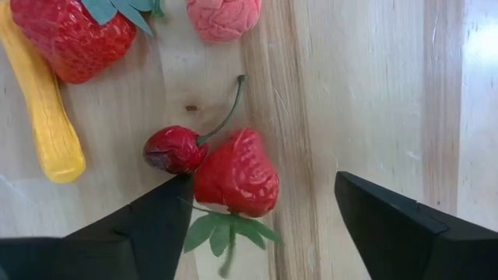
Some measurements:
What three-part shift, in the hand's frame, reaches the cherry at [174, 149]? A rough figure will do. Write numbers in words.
Left by thirty-seven millimetres, up by twenty millimetres and back by ten millimetres
